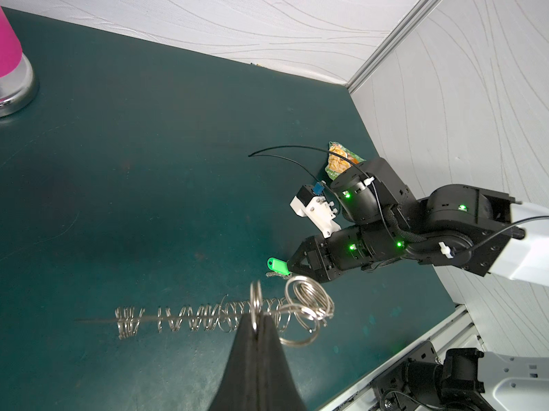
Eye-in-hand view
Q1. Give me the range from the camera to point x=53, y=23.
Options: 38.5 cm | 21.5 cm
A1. 38.5 cm

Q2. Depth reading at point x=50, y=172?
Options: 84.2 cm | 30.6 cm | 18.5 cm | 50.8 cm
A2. 30.6 cm

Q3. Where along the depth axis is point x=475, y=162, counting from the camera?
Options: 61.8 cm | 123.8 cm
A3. 61.8 cm

